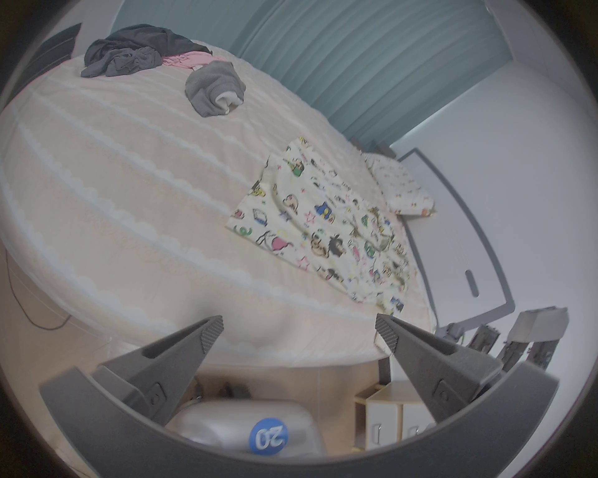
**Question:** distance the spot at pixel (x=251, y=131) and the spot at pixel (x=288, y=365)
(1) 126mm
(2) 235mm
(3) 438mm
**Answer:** 3

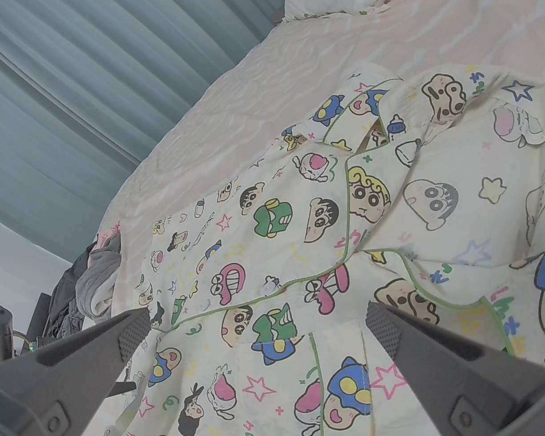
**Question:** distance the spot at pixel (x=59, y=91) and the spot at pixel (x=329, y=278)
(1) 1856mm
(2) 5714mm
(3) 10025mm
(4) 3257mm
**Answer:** 1

